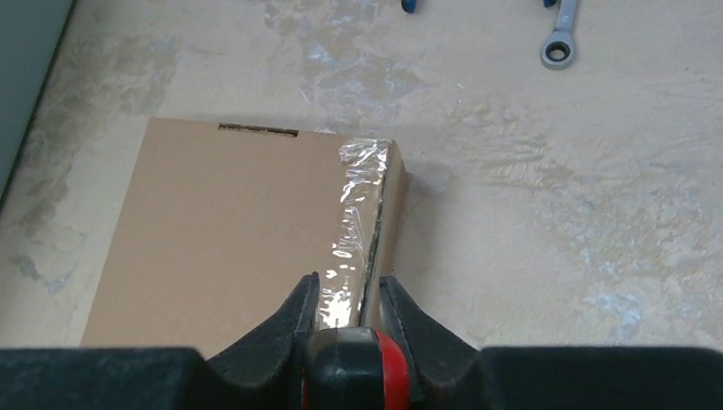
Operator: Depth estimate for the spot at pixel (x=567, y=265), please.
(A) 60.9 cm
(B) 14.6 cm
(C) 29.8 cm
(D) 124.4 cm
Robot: C
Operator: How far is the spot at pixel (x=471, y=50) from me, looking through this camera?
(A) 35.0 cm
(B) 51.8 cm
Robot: A
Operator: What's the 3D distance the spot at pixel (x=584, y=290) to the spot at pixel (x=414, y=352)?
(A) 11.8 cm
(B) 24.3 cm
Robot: B
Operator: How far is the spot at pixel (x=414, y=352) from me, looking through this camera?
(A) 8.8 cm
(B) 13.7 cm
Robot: A
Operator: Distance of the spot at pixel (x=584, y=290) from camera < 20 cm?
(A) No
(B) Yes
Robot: A
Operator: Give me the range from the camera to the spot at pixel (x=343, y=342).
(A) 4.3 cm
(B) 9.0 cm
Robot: B
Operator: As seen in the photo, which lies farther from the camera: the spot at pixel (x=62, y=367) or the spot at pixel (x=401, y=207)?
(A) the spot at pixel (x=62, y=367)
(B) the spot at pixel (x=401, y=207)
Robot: B
